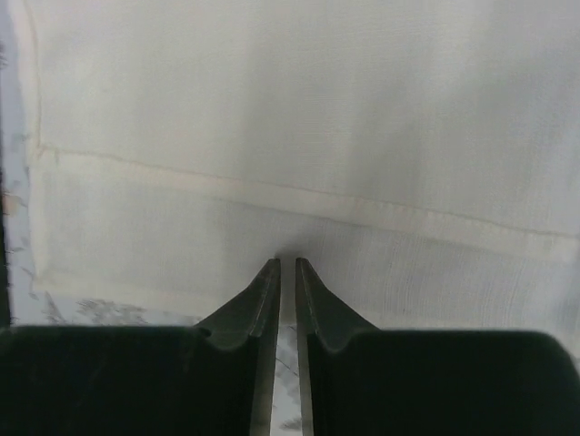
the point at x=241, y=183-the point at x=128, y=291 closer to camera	the point at x=241, y=183
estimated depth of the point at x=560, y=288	12.3 centimetres
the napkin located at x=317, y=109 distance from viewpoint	14.0 centimetres
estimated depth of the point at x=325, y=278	14.9 centimetres
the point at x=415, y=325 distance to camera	14.3 centimetres
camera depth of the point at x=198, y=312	16.8 centimetres
